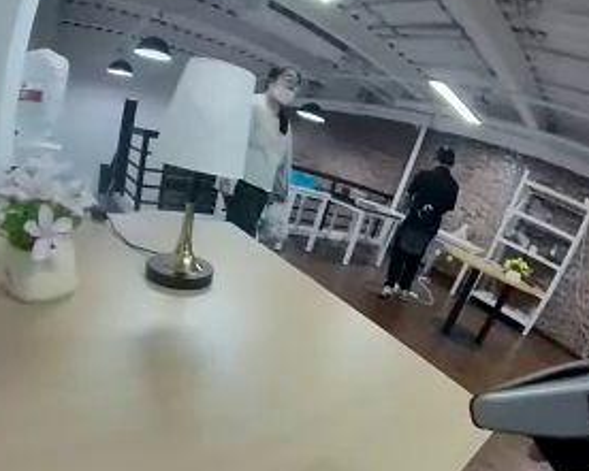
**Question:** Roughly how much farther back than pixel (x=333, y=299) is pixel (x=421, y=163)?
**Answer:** roughly 4.68 m

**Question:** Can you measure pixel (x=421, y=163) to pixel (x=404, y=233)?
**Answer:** roughly 2.85 m

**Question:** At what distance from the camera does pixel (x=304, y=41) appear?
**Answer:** roughly 4.87 m

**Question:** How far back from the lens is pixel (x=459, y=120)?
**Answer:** roughly 4.99 m

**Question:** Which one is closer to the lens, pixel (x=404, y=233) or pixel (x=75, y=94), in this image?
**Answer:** pixel (x=404, y=233)

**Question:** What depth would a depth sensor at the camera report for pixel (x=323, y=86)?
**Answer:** roughly 6.37 m

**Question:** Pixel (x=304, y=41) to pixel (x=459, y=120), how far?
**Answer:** roughly 2.69 m

